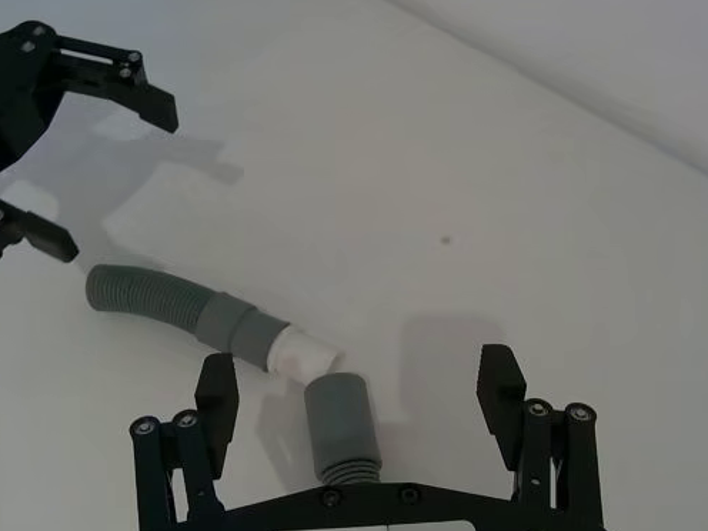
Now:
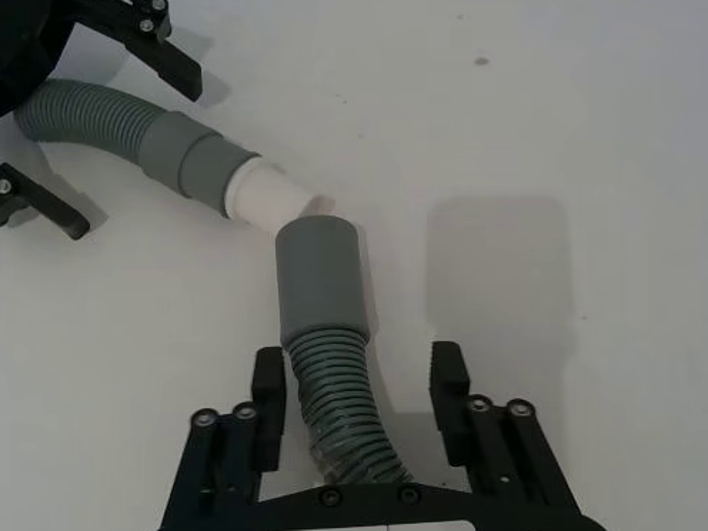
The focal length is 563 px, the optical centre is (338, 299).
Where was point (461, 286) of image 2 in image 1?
[449, 425]
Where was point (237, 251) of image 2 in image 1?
[276, 402]
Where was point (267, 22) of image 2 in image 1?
[287, 220]
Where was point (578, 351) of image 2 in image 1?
hidden
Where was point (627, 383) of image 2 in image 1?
hidden
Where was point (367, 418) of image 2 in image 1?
hidden
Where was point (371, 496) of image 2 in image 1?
on the gripper
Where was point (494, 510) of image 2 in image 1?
on the gripper
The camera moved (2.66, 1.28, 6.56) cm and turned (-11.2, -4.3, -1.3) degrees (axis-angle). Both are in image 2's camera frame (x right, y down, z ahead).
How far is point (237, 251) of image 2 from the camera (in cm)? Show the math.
Match in image 1: (276, 402)
Lens distortion: small
Corrected for the turn = (276, 402) rotated by (11.2, 4.3, 1.3) degrees = (318, 290)
Parallax in x = 318 − 237 = 81 px
Pixels from centre = 318 − 338 = -20 px
Depth = (focal length × move right − pixels from centre × move ahead) / parallax = (563 × 2.66 − (-20) × 6.56) / 81 = (1497.58 − (-131.2)) / 81 = 1628.78 / 81 = 20.1 cm
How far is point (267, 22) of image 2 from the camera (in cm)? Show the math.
Match in image 1: (287, 220)
Lens distortion: small
Corrected for the turn = (287, 220) rotated by (11.2, 4.3, 1.3) degrees = (331, 103)
Parallax in y = 103 − 22 = 81 px
Pixels from centre = 103 − 299 = -196 px
Depth = (focal length × move down − pixels from centre × move ahead) / parallax = (563 × 1.28 − (-196) × 6.56) / 81 = (720.64 − (-1285.76)) / 81 = 2006.4 / 81 = 24.8 cm
